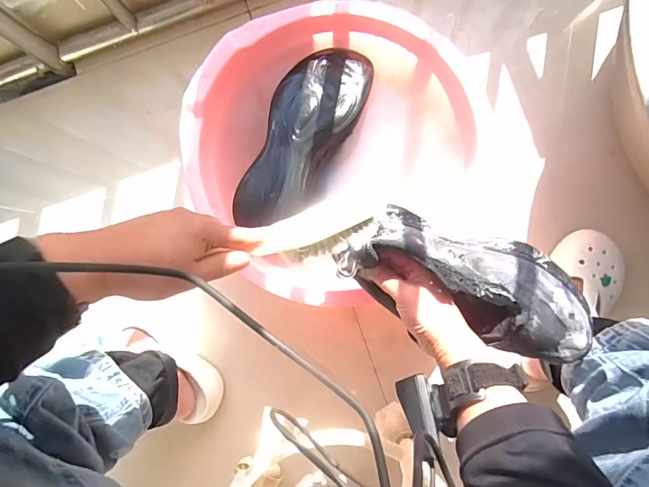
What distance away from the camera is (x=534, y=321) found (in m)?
0.416

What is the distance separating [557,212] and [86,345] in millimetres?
729

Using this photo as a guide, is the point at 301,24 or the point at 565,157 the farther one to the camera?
the point at 565,157

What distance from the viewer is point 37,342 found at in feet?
0.799

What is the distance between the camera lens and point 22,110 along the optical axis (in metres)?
0.694

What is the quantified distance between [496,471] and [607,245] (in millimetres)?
414

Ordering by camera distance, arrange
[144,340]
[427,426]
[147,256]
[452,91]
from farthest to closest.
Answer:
[144,340]
[452,91]
[427,426]
[147,256]

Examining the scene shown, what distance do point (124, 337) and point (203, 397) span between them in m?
0.138

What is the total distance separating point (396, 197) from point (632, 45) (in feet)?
0.956

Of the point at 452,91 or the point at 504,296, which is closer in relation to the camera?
the point at 504,296

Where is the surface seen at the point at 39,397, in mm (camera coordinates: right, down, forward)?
(-224, 121, 333)

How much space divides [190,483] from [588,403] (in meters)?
0.537

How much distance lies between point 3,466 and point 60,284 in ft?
0.512

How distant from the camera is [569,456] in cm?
27.0

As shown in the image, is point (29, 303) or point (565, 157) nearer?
point (29, 303)

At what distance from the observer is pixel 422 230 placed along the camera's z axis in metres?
0.422

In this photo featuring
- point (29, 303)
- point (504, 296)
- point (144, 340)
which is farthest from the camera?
point (144, 340)

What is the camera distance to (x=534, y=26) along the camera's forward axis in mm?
619

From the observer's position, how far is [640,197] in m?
0.604

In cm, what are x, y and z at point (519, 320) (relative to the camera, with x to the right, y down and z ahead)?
(19.4, 7.6, 41.4)

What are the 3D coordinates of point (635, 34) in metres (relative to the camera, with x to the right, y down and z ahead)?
(0.323, -0.217, 0.431)

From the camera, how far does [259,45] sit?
0.522 m

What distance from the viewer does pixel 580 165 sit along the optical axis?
0.628 meters
